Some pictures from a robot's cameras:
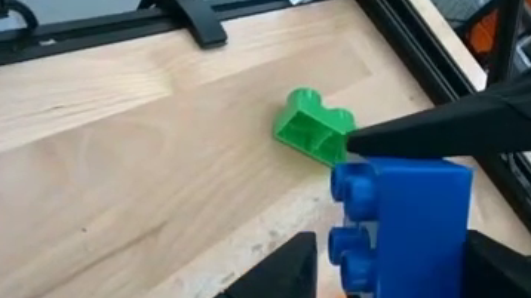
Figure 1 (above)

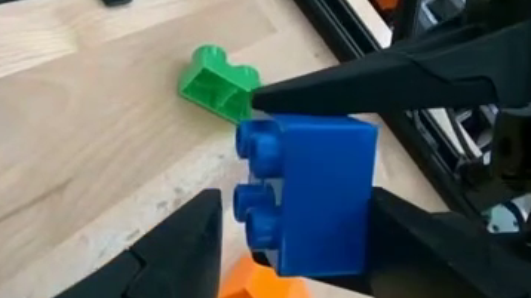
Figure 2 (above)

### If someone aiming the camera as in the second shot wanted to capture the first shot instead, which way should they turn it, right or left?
Left.

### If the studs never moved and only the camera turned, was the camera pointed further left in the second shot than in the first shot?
No.

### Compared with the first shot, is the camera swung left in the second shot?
No.

